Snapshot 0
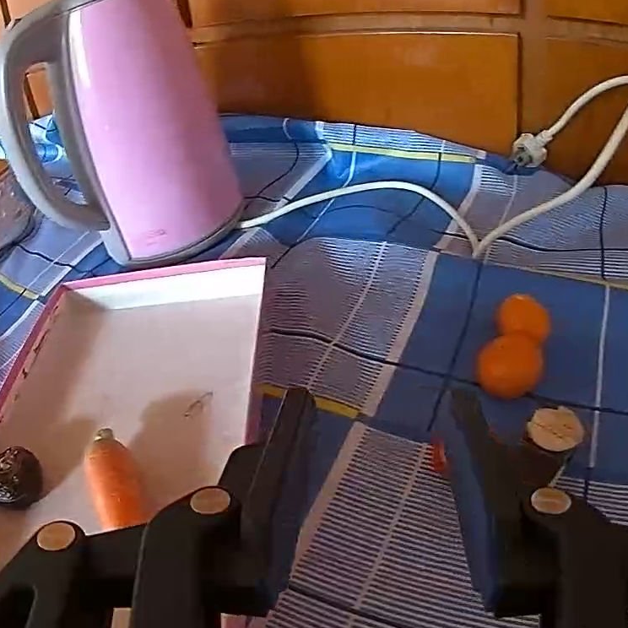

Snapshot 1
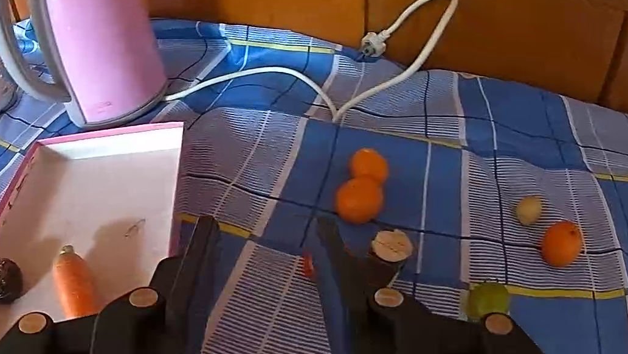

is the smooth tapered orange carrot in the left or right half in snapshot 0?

left

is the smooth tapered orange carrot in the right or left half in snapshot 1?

left

